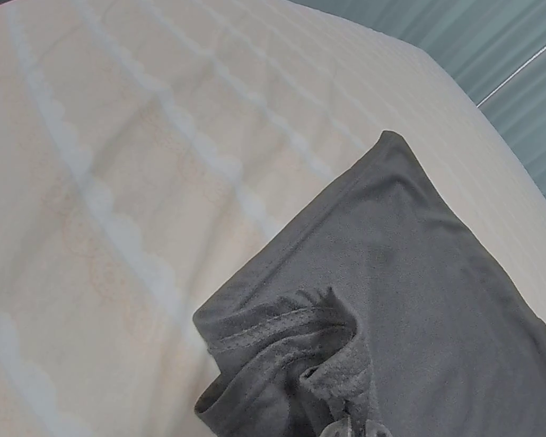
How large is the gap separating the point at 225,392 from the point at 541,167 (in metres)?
1.685

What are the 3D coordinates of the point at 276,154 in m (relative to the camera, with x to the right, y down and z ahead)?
(0.002, -0.050, 0.221)

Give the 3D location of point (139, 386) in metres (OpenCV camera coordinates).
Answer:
(-0.063, 0.067, 0.105)

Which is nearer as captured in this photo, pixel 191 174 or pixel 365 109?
pixel 191 174

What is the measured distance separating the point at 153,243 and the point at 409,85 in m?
0.596

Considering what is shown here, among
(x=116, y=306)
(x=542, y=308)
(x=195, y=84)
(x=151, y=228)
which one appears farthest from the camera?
(x=542, y=308)

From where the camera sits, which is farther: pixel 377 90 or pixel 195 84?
pixel 377 90

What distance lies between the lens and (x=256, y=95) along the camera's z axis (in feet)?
0.851

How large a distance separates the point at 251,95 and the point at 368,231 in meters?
0.161

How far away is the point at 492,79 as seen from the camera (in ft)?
3.508

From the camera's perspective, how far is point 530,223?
0.473m

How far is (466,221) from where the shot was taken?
0.985 ft

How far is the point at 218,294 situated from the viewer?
140mm

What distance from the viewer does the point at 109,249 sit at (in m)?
0.137

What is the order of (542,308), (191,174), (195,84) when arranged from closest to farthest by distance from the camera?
(191,174)
(195,84)
(542,308)

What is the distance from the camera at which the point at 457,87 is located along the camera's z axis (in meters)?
0.933

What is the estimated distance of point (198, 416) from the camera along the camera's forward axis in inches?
4.06

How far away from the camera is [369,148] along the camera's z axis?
0.288m

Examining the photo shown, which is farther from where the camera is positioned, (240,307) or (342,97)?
(342,97)

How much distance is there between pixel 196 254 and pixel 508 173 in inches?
32.65

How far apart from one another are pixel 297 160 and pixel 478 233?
266mm

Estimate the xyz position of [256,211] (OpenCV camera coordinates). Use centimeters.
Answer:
(-1.1, -0.5, 18.2)

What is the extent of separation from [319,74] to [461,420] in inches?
15.98
